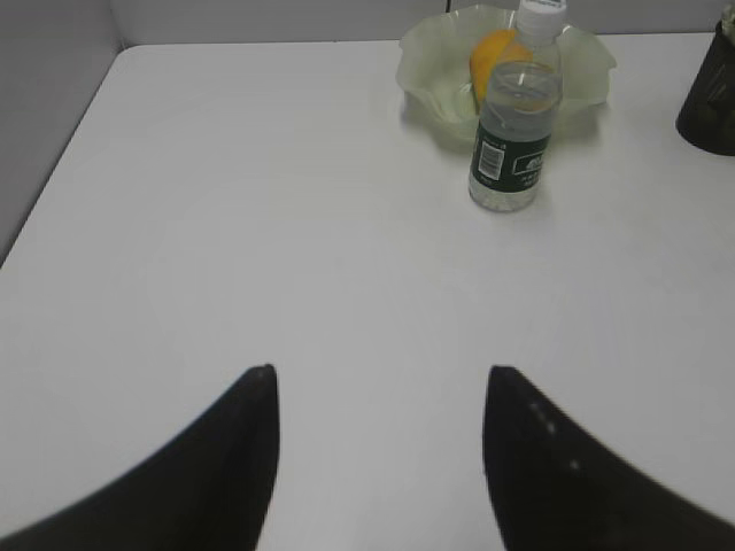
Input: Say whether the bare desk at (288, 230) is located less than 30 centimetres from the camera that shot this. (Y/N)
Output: N.
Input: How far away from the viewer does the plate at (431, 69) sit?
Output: Seen from the camera, the plate at (431, 69) lies at a depth of 59.4 centimetres.
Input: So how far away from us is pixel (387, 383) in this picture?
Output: Pixel (387, 383) appears at a camera distance of 37.8 centimetres.
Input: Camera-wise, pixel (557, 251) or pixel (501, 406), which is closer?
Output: Checking pixel (557, 251) against pixel (501, 406), the one with less depth is pixel (501, 406).
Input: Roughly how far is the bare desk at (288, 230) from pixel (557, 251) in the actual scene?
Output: The estimated distance from pixel (557, 251) to the bare desk at (288, 230) is 22.1 centimetres.
